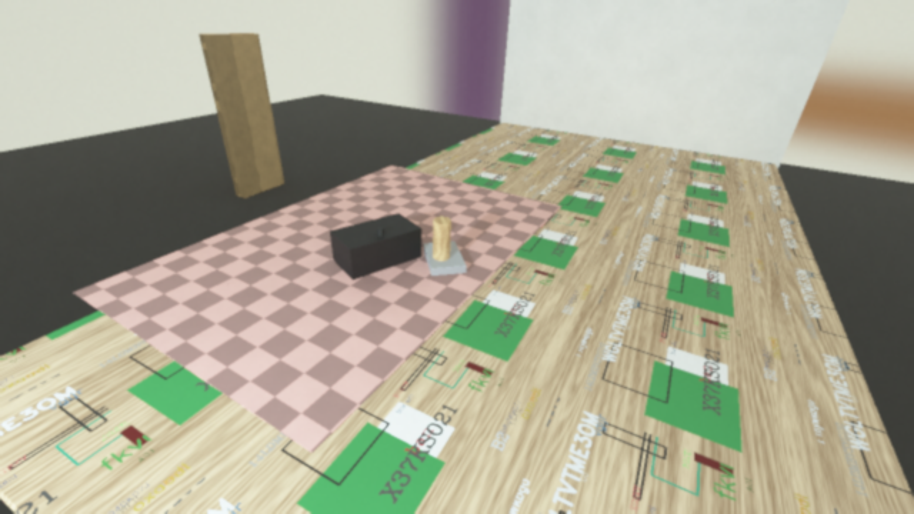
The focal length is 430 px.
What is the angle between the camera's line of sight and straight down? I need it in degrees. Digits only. 60
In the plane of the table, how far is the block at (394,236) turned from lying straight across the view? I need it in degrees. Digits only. 38
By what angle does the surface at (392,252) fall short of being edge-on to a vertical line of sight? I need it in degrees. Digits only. 0
